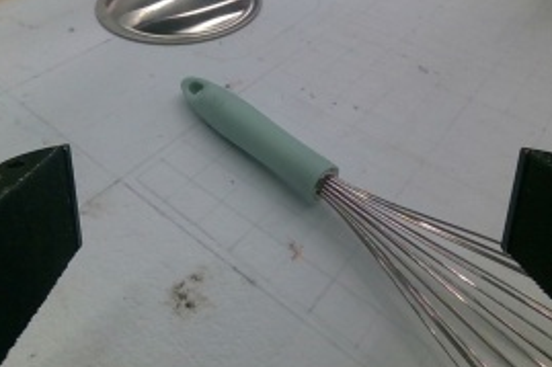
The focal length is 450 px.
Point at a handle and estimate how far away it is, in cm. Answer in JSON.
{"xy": [245, 126], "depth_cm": 25.7}
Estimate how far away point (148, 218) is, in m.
0.232
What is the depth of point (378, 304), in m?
0.199
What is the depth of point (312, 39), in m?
0.365
